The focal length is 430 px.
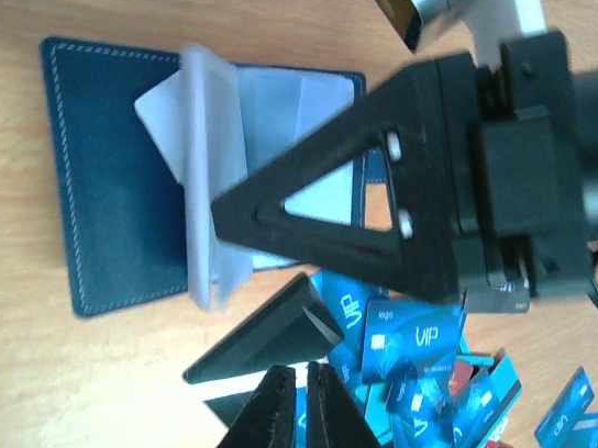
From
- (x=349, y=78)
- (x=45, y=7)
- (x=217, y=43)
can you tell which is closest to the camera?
(x=45, y=7)

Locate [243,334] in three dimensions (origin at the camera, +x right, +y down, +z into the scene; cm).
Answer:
(-3.0, 5.9, 22.8)

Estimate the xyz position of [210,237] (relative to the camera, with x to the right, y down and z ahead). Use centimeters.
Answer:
(-3.2, 0.5, 15.5)

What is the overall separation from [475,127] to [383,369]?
203 mm

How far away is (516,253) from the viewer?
0.11m

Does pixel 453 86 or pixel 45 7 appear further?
pixel 45 7

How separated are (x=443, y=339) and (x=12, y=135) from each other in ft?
0.91

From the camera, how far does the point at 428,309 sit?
29.0 cm

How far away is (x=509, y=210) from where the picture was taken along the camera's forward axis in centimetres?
10.1

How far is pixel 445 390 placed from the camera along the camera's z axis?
0.997 feet

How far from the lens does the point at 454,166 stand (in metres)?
0.11

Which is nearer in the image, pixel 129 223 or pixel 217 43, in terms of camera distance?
pixel 129 223

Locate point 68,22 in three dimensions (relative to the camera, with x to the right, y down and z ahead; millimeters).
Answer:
(-91, -80, 171)

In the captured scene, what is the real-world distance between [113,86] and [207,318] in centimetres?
11.7

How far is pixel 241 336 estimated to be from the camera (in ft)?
0.75

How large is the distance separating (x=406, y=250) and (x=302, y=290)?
129 mm

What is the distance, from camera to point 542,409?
1.287 ft

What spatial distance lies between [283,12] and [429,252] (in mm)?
154

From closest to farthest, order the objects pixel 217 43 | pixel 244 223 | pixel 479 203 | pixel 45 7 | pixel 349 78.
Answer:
1. pixel 479 203
2. pixel 244 223
3. pixel 45 7
4. pixel 217 43
5. pixel 349 78

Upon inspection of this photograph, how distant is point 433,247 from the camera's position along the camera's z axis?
0.374 feet

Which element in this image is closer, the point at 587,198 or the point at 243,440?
the point at 243,440

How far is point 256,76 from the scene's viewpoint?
0.654 feet

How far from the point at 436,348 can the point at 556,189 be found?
22.2cm
